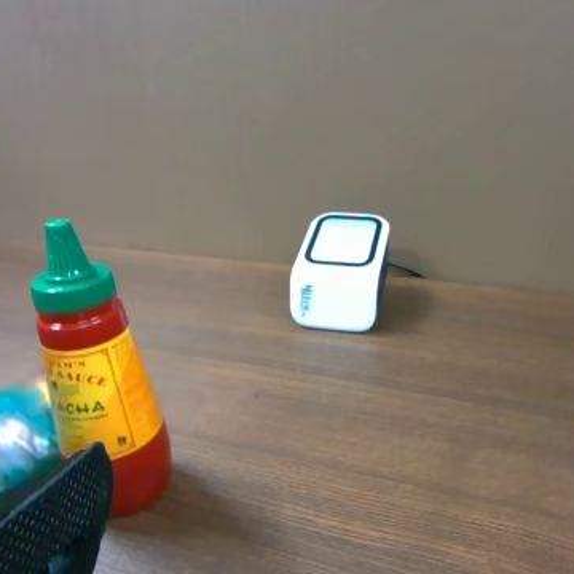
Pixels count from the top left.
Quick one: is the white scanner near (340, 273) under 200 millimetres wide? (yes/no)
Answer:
yes
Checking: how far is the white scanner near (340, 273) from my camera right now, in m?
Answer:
0.513
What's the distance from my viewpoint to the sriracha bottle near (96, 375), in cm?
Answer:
27.7
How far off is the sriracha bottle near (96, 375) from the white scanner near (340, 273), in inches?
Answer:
10.7
